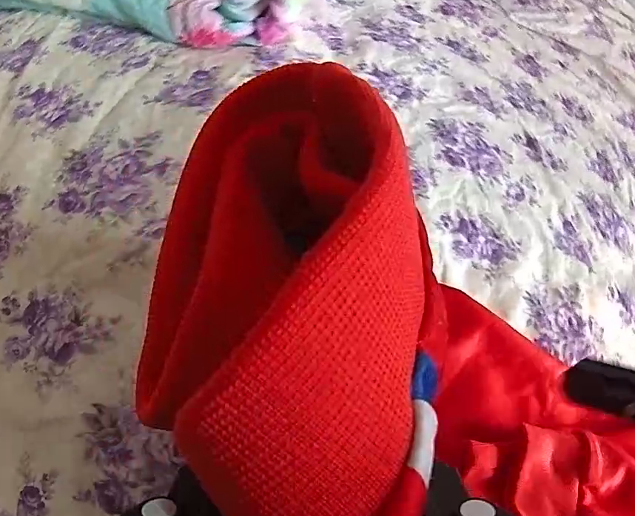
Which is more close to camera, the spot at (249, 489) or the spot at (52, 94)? That's the spot at (249, 489).
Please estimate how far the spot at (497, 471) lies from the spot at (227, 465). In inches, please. Straight line: 7.8 inches.
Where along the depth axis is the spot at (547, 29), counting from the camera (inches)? I'd say 20.4 inches.
